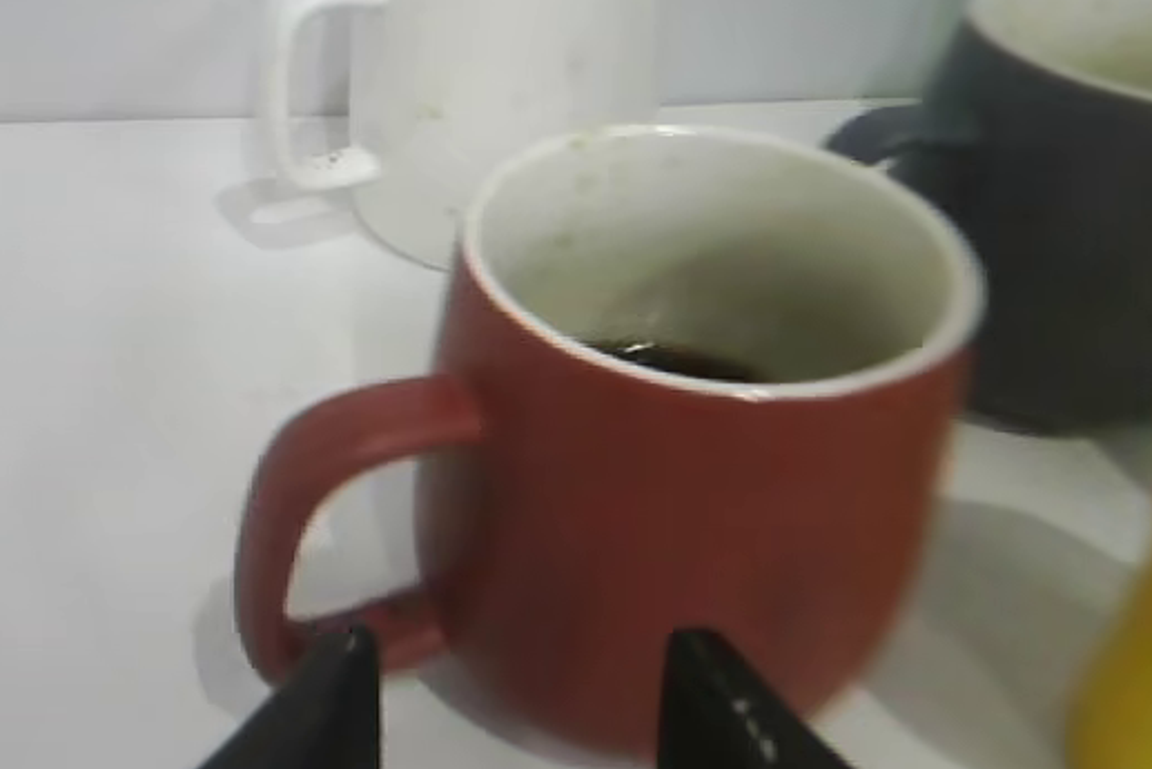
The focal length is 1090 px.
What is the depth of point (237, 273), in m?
0.309
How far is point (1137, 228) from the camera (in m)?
0.227
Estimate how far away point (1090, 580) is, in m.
0.231
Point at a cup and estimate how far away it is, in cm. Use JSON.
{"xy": [506, 32], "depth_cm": 27.2}
